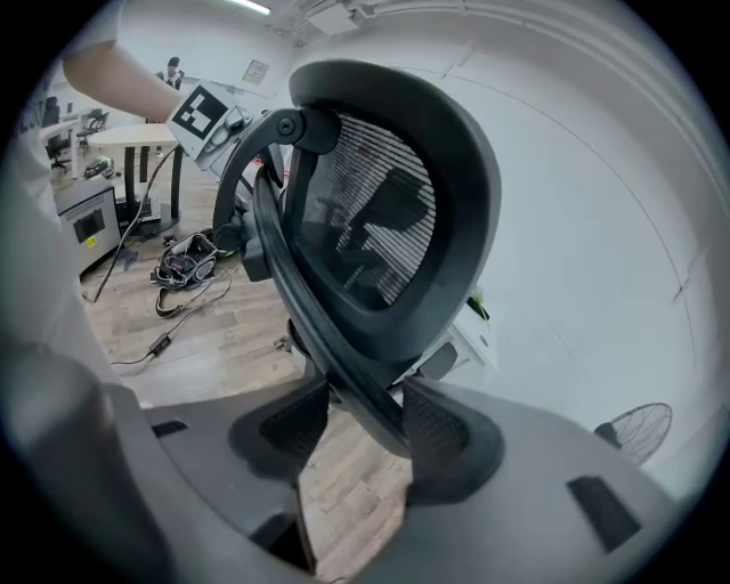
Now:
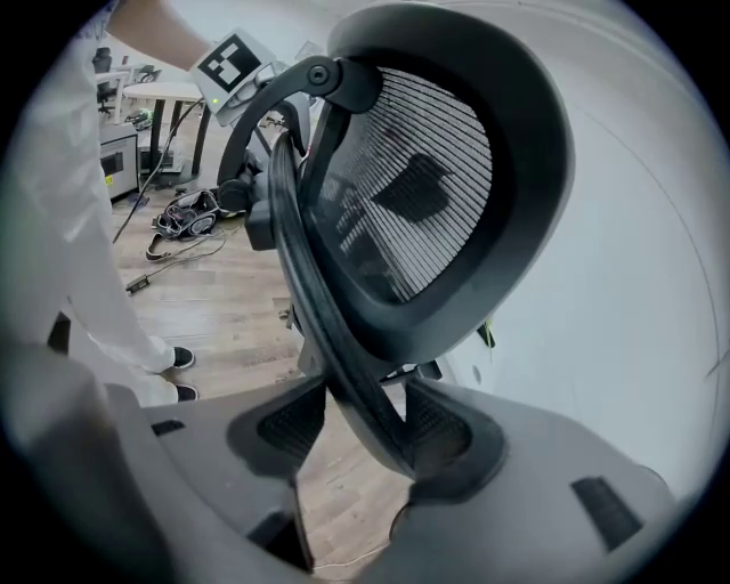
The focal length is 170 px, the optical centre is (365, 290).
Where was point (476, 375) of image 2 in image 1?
[483, 341]
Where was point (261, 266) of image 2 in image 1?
[273, 297]
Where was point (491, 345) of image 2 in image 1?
[486, 317]
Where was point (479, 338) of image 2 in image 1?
[475, 314]
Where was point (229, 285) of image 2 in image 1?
[251, 322]
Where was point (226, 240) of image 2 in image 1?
[231, 279]
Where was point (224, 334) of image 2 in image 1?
[263, 369]
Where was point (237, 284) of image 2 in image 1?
[258, 319]
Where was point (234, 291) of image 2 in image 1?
[257, 326]
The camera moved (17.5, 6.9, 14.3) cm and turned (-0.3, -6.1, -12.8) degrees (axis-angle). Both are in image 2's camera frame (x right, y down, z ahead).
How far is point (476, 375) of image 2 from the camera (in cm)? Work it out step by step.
In image 1: (483, 341)
Lens distortion: too large to triangulate
Depth by eye ≈ 48.5 cm
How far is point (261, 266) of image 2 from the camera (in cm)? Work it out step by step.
In image 1: (273, 297)
Lens distortion: too large to triangulate
Depth by eye ≈ 103.8 cm
